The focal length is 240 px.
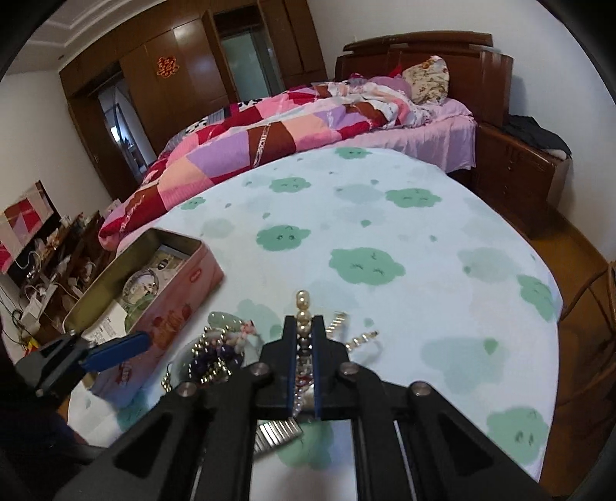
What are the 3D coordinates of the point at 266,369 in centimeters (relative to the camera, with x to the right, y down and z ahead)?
(-1.2, 3.8, 7.7)

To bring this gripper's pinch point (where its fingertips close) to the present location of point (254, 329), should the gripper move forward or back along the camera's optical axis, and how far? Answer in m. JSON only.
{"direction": "forward", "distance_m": 0.052}

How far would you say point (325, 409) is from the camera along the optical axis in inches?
2.51

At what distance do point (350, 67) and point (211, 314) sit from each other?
2.695 metres

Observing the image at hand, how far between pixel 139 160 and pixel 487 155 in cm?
527.0

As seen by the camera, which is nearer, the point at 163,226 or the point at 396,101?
the point at 163,226

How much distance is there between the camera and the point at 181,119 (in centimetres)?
242.4

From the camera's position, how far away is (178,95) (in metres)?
2.185

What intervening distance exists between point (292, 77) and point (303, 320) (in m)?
3.486

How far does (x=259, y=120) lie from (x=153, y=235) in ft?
3.057

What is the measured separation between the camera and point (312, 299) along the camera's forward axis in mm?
204

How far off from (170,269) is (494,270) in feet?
1.222

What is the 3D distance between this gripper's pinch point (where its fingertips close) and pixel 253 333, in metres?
0.066

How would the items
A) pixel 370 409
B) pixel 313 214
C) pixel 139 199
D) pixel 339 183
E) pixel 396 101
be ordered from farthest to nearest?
pixel 396 101 > pixel 139 199 > pixel 339 183 > pixel 313 214 > pixel 370 409

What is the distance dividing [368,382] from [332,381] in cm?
1.2

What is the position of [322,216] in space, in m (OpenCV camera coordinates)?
(0.026, -0.055, 0.280)

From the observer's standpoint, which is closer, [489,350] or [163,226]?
[489,350]

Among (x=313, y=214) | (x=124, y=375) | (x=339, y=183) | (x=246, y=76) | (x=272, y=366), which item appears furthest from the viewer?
(x=246, y=76)

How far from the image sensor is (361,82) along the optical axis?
1.470m

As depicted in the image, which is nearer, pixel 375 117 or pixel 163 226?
pixel 163 226

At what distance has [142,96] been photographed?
1952 mm

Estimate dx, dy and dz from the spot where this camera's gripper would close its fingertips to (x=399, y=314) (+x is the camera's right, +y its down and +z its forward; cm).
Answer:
(7.6, 0.4, 4.2)

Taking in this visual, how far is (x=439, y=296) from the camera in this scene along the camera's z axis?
0.169m

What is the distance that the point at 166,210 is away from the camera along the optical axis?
2.544 feet

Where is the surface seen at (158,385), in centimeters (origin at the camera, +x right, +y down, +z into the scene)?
(-13.4, 11.5, 16.9)

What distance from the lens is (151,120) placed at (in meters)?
2.242

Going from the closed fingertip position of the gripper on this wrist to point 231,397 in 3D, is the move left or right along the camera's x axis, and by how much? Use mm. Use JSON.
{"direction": "left", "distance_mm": 23}
